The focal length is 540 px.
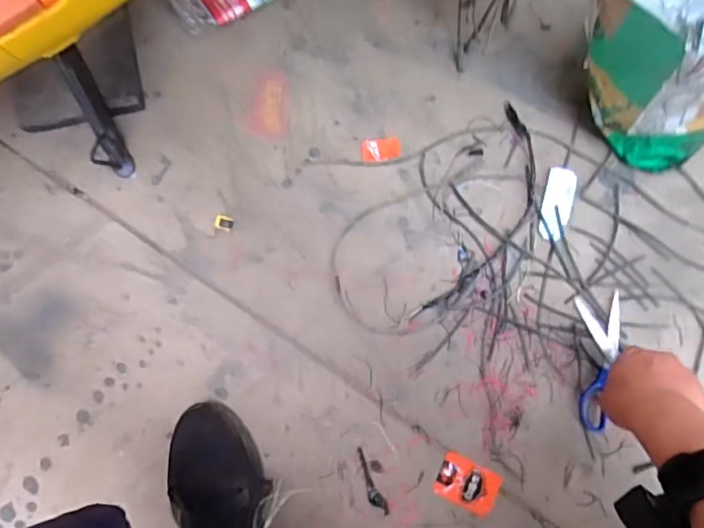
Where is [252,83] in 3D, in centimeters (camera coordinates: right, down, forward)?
(-13.2, -23.9, 71.9)

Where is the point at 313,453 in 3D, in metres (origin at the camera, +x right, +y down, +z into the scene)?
(-0.046, 0.224, 0.645)

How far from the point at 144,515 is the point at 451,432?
367mm

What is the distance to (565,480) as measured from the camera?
63.3 cm

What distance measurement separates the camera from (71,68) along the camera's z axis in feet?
2.03

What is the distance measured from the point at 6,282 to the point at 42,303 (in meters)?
0.05

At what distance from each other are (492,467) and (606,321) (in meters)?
0.22

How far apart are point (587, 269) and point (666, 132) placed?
0.18 meters

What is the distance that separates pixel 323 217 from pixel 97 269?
0.952 ft

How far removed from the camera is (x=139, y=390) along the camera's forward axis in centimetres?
65.9

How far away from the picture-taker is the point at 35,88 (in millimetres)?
688

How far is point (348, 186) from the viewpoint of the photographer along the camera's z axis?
695 millimetres

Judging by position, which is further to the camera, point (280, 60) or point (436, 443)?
point (280, 60)

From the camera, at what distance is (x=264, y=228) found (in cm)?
69.0

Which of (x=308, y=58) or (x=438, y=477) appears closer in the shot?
(x=438, y=477)

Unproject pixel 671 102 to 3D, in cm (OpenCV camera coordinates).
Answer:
(32.2, -16.3, 54.9)

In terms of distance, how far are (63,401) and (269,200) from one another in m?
0.35

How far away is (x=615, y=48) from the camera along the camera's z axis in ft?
1.75

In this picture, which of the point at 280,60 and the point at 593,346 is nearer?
the point at 593,346

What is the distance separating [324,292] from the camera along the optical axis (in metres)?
0.67

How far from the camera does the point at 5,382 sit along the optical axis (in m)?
0.66
